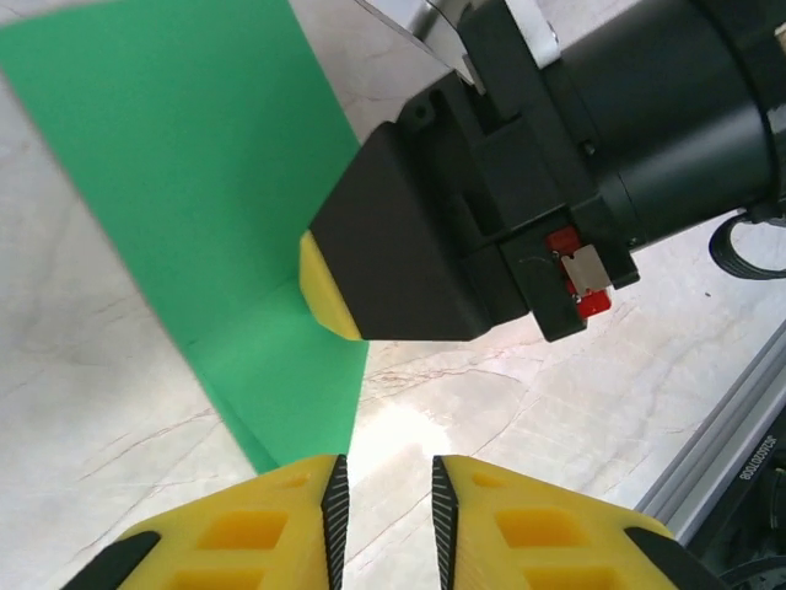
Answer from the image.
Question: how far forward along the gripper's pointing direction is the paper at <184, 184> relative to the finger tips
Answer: The paper at <184, 184> is 3.6 in ahead.

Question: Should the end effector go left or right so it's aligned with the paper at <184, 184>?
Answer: Confirmed: left.

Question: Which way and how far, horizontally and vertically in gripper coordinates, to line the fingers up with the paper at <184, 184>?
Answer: Move the gripper 2.6 in to the left and 1.4 in up.

